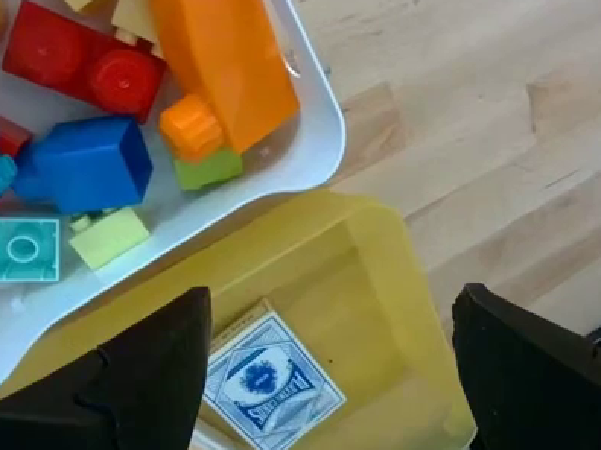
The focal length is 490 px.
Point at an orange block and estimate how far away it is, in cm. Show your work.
Position in the image: (212, 23)
Endpoints: (164, 52), (274, 40)
Span in the image = √((274 − 164)² + (52 − 40)²) = 111 px
Physical span ≈ 4.5 cm
Distance = focal length × physical span ÷ span in the image = 490 × 4.5 ÷ 111 = 19.9 cm
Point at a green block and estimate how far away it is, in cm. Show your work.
Position in the image: (222, 166)
Endpoints: (176, 177), (242, 161)
Span in the image = √((242 − 176)² + (177 − 161)²) = 68 px
Physical span ≈ 3.2 cm
Distance = focal length × physical span ÷ span in the image = 490 × 3.2 ÷ 68 = 23.1 cm
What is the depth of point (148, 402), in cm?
7.0
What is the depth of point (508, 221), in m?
0.35
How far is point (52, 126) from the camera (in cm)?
23.5
